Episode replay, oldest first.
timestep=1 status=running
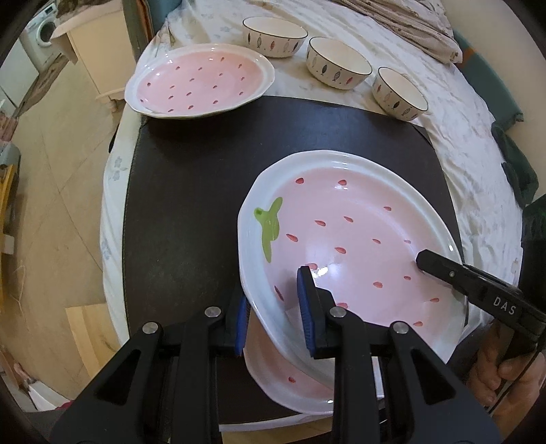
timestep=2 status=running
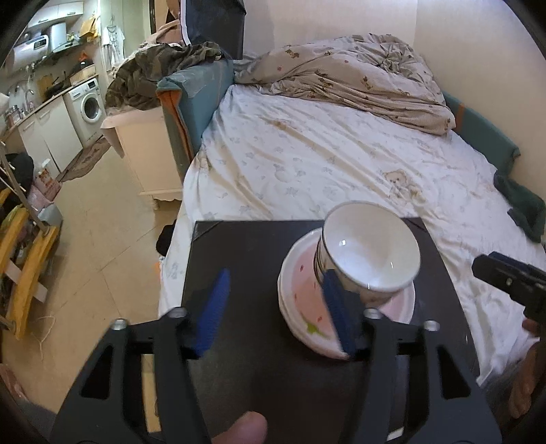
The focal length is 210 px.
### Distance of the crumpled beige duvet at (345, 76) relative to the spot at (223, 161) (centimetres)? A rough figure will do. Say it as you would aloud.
eighty-four centimetres

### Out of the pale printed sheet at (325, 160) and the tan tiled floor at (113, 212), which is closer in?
the pale printed sheet

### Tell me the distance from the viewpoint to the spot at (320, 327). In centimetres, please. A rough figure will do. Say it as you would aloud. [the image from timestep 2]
twenty-three centimetres

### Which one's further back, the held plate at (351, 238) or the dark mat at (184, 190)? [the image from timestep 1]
the dark mat

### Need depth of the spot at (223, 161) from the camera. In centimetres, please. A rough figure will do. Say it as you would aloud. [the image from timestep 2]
forty-nine centimetres

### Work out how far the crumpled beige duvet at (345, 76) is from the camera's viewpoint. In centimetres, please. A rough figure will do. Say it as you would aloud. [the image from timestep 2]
eighty-four centimetres

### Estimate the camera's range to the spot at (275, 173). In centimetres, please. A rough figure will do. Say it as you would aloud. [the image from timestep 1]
fourteen centimetres

